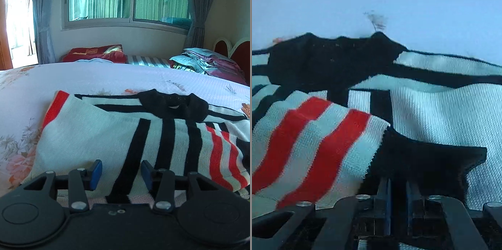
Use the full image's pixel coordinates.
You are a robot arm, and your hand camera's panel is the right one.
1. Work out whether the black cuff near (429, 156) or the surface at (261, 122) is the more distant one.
surface at (261, 122)
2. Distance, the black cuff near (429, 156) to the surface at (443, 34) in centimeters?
18.6
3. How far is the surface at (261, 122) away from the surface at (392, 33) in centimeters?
19.0
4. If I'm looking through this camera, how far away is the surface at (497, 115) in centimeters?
18.3
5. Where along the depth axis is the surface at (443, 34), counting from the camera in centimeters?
29.4
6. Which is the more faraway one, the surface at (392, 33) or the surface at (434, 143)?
surface at (392, 33)
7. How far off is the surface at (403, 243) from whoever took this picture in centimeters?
12.4
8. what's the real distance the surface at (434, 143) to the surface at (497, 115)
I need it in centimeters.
5.4
